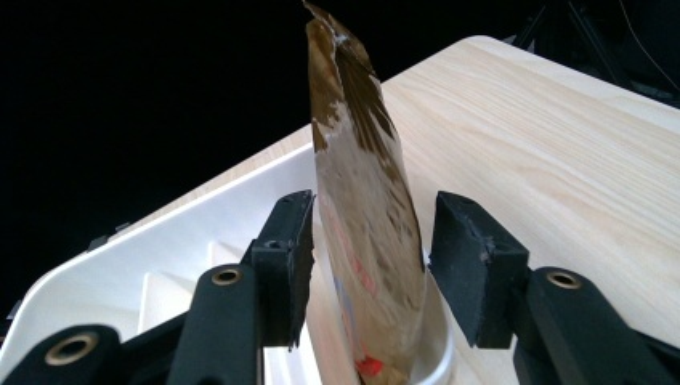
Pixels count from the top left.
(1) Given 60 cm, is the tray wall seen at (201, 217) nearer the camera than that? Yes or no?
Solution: yes
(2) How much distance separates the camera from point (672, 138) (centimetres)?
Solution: 24.0
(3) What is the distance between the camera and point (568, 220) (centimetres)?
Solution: 22.7
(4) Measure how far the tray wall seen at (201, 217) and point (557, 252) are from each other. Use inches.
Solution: 9.0
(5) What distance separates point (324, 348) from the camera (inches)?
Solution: 8.8
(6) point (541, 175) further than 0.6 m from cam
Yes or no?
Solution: no
